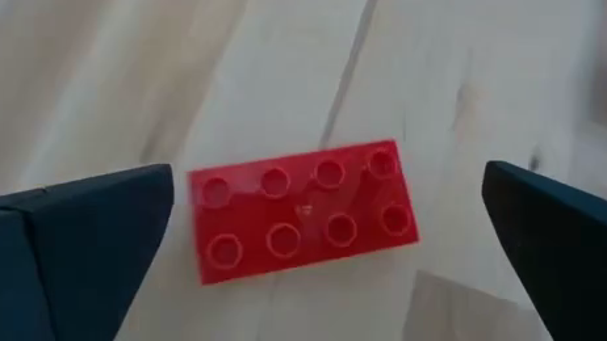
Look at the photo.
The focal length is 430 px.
Based on the photo, the length of the red studded plastic brick at column 296, row 210 is estimated at 6.1 centimetres.
To fit around the red studded plastic brick at column 296, row 210, the fingers should spread 3.0 centimetres.
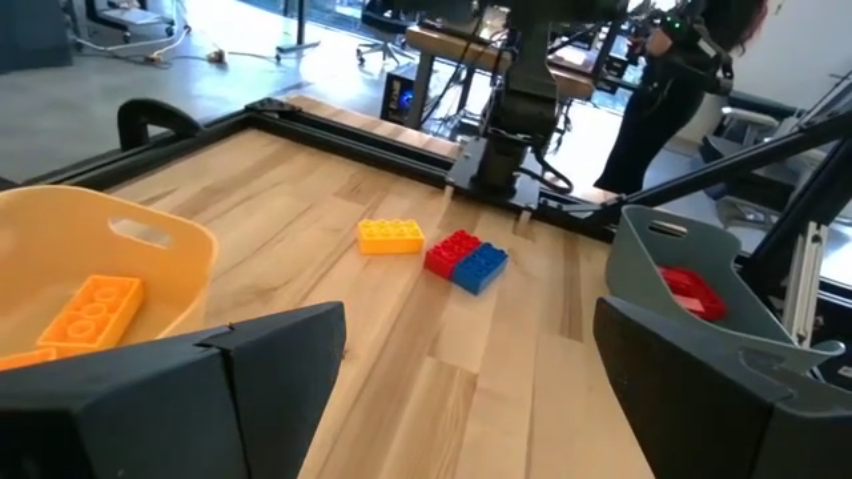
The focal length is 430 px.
Based on the photo, the length of the yellow studded block at column 389, row 237 is estimated at 6.6 centimetres.
To fit around the blue block at column 481, row 266, the fingers should spread 3.4 centimetres.
